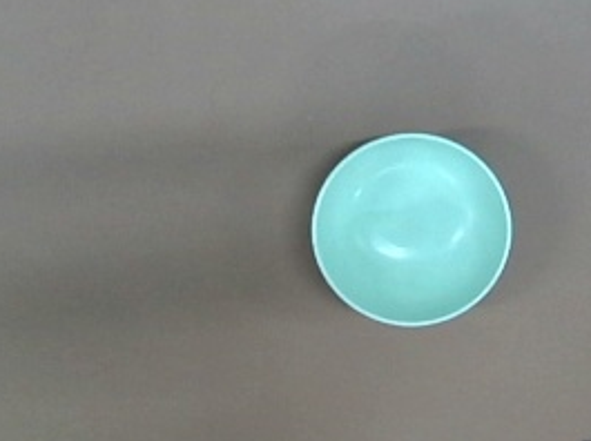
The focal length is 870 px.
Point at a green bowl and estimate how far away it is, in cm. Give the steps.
Pixel: (411, 230)
Edges: (313, 230), (511, 230)
Size in pixels = 511 - 313 = 198 px
True size ≈ 13.7 cm
Depth = focal length · true size / size in pixels = 870 · 13.7 / 198 = 60.2 cm
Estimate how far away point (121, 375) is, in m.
0.650
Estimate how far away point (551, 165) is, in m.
0.618
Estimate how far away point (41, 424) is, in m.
0.658
